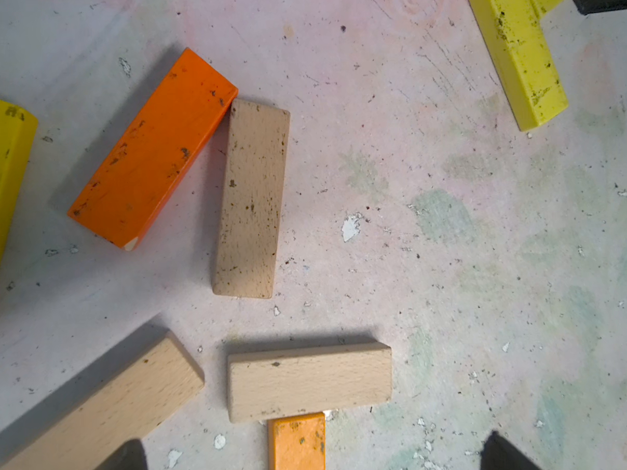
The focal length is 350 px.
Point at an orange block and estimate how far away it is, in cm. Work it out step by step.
Location: (118, 205)
Endpoints: (97, 234), (214, 69)
Apparent size = sqrt((214 - 97)^2 + (234 - 69)^2) = 202 px
True size ≈ 8.6 cm
Depth = focal length * true size / apparent size = 350 * 8.6 / 202 = 14.9 cm
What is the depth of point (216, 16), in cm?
17.5
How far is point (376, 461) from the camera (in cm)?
21.0
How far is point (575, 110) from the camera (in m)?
0.247
